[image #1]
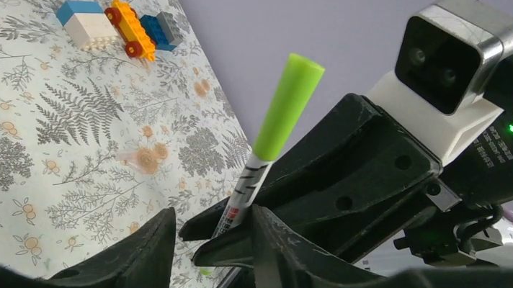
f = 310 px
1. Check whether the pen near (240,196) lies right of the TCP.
yep
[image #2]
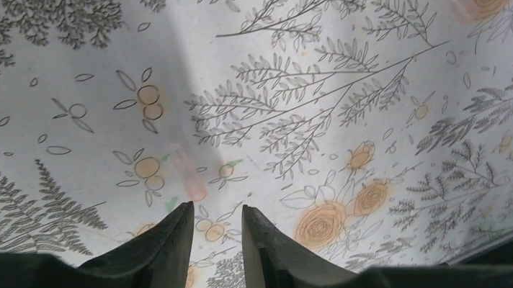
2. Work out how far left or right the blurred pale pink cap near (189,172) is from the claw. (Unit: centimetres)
left 1.3 centimeters
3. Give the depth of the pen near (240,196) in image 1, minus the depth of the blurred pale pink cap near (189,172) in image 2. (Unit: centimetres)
-2.7 centimeters
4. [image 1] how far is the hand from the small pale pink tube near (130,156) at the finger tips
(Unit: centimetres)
34.5 centimeters
